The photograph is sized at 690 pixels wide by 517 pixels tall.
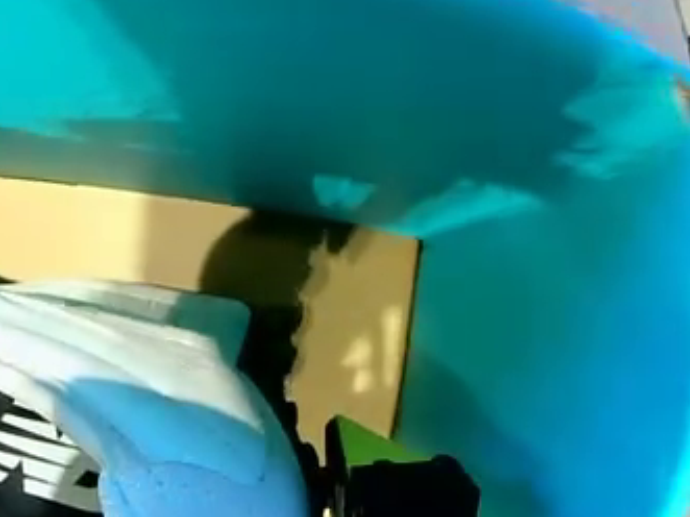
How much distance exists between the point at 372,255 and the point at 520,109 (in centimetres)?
11.7

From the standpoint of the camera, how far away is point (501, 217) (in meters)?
0.119

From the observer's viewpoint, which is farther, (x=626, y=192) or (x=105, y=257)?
(x=105, y=257)

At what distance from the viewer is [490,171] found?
94mm

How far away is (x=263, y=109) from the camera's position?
3.08 inches

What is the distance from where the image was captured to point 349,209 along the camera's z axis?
154 mm

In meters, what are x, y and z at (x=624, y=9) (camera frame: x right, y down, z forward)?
(0.208, -0.174, 0.233)

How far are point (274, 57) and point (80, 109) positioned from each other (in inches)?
2.01

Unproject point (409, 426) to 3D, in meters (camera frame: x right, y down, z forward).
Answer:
(0.026, 0.065, 0.162)

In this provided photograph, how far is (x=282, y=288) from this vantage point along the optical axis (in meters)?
0.171

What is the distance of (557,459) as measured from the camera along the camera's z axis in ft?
0.256

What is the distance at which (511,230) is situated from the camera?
0.113 metres

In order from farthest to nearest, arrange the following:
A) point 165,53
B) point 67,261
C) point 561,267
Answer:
point 67,261 > point 561,267 > point 165,53

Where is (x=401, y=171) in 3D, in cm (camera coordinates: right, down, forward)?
(1.4, -2.1, 10.6)

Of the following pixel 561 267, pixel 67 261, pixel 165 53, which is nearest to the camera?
pixel 165 53

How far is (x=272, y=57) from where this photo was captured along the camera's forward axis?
0.195 feet

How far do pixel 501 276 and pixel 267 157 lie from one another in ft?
0.228

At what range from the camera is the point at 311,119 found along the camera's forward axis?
0.081 m

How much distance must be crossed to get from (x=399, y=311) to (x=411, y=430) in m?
0.048

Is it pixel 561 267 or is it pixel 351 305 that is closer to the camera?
pixel 561 267

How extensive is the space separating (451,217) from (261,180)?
61mm

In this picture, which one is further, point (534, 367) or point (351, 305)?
point (351, 305)

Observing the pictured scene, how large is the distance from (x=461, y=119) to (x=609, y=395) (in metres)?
0.057
